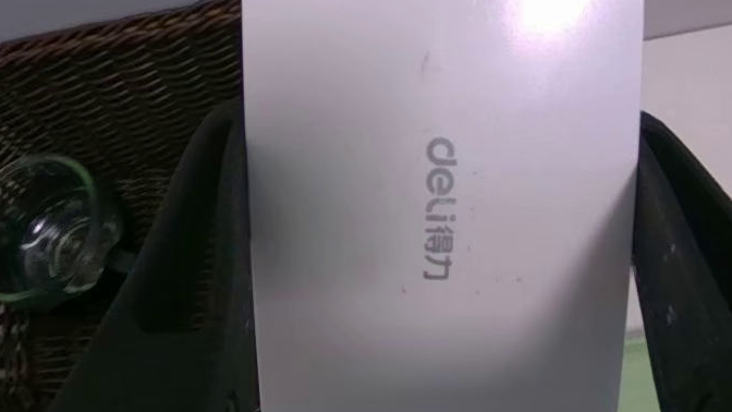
depth margin the point at column 41, row 406 over the point at column 546, row 171 = 10 inches
Distance (the point at column 450, row 63, the point at column 546, row 171) = 1 inch
the point at column 450, row 63 depth value = 4 inches
3D dist the point at column 681, row 74 to the point at column 135, row 363 = 15 inches
camera-to-point at column 521, row 196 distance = 4 inches
the point at column 135, row 363 depth estimate = 3 inches
